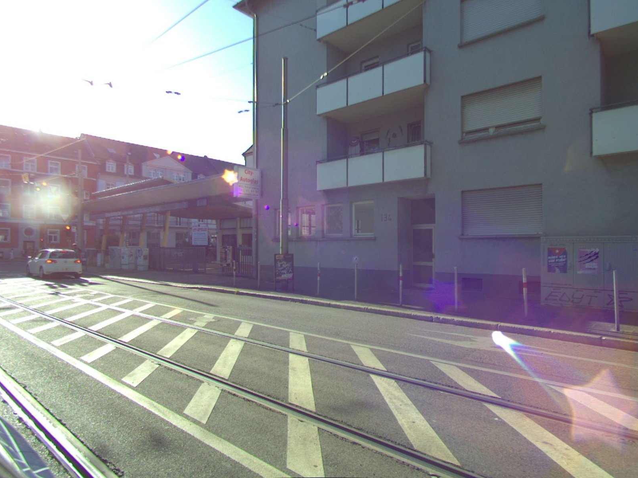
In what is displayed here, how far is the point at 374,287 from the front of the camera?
1378 centimetres

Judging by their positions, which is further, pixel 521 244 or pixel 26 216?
pixel 26 216

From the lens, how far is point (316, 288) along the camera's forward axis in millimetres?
14499

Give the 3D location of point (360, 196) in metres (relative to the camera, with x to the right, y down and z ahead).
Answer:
(1.50, -1.48, 14.24)

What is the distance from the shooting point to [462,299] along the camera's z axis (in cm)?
1083

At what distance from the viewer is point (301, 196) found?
637 inches

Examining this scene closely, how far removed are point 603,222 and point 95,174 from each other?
7104 centimetres

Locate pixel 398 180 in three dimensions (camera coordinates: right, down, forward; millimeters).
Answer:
(2659, -1884, 13133)

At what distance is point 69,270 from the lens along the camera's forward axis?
66.3 feet

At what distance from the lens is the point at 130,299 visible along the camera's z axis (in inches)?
458

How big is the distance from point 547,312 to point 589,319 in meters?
0.86

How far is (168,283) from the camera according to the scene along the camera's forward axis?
59.2 ft

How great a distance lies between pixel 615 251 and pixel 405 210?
611 centimetres

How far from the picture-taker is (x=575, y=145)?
985 cm

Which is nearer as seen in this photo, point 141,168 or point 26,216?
point 26,216

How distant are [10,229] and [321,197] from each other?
59959 mm

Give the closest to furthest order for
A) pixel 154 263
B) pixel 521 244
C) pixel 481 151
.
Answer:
pixel 521 244
pixel 481 151
pixel 154 263

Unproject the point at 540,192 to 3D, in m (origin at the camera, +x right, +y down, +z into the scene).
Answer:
(5.84, -1.19, 10.41)

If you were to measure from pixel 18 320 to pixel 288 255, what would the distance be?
301 inches

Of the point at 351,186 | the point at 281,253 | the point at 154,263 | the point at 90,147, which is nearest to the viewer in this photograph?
the point at 351,186

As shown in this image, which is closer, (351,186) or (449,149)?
(449,149)

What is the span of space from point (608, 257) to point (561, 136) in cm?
316

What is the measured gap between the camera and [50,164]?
60625 millimetres
